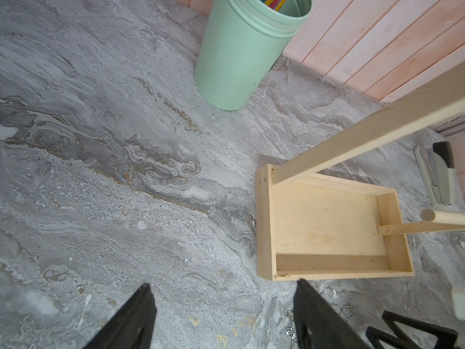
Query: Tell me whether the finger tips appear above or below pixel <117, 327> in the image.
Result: above
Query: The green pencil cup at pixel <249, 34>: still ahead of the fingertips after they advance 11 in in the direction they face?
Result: nope
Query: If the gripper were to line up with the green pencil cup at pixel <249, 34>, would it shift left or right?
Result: right
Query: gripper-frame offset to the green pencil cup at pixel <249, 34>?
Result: right: 1.1 in; up: 4.8 in; forward: 7.4 in
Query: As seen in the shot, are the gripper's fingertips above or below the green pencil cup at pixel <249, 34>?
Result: below
